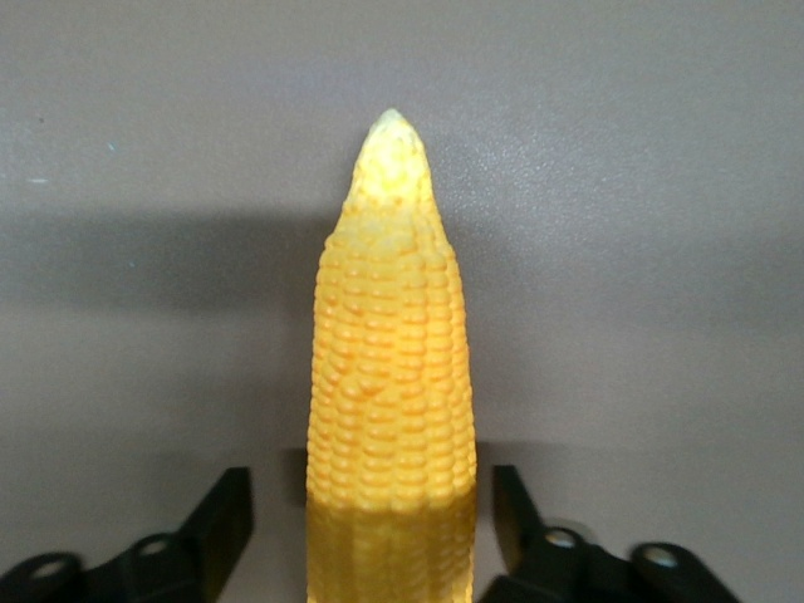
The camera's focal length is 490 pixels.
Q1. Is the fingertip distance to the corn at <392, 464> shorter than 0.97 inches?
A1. No.

